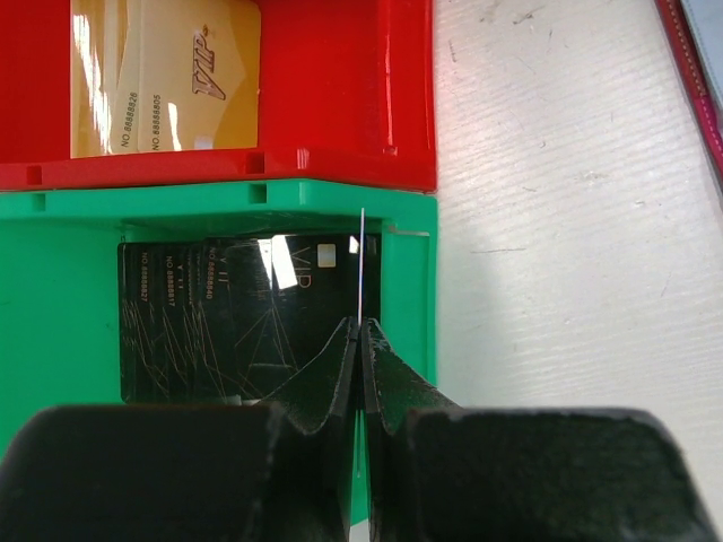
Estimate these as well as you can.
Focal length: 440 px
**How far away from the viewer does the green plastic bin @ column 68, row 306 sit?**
19.7cm

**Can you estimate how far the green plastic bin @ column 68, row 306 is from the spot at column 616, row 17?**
27.3cm

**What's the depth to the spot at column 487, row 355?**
20.5cm

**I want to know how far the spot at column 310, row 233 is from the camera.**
20.4cm

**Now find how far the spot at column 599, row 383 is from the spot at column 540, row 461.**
19.0cm

